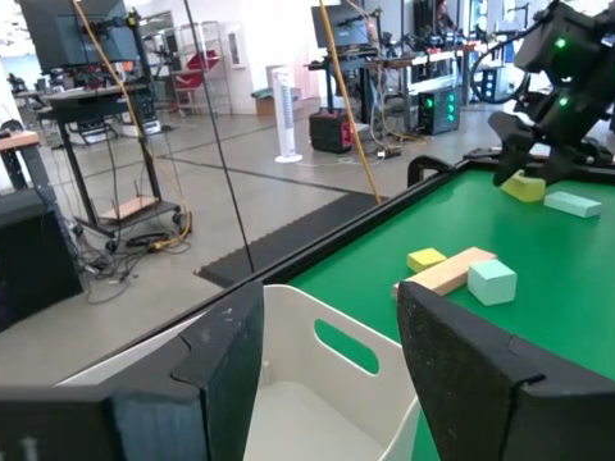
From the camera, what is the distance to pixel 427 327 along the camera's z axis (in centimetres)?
9.1

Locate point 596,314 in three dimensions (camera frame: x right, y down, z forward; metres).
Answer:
(0.246, 0.072, 0.356)

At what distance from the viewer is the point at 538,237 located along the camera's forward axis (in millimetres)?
493

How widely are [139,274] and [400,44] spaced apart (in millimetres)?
3668

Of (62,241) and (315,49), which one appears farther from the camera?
(315,49)

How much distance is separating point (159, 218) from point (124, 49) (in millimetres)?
1142

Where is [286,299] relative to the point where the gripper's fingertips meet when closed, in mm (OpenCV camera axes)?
(-22, 27, 176)

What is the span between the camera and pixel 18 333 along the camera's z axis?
6.252 feet

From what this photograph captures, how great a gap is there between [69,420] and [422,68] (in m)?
5.21

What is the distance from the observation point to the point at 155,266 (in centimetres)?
241.6

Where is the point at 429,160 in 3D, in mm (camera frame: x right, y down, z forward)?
(210, -120, 720)

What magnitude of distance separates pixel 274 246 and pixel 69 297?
1151 mm

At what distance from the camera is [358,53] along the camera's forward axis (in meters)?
4.28

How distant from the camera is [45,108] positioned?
8.051 feet

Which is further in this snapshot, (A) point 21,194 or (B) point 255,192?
(B) point 255,192

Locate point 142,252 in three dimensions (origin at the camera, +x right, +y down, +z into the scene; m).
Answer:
(-1.049, 0.143, 2.604)

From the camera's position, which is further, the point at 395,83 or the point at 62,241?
the point at 395,83

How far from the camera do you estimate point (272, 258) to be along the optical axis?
7.707ft

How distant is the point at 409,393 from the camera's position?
222mm

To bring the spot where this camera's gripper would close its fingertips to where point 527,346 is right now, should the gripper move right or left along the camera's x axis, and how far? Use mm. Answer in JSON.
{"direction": "right", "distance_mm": 30}

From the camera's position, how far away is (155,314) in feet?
6.41

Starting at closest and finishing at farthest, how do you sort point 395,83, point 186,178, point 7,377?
point 7,377 → point 186,178 → point 395,83

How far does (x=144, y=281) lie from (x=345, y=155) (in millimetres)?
2515

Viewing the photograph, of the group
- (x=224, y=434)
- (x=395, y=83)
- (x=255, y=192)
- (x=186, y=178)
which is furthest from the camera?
(x=395, y=83)

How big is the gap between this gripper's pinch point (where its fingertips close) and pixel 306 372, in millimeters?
202

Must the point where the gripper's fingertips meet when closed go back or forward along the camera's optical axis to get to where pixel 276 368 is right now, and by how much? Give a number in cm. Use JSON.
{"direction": "forward", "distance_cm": 19.9}

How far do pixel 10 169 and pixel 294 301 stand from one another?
101.51 inches
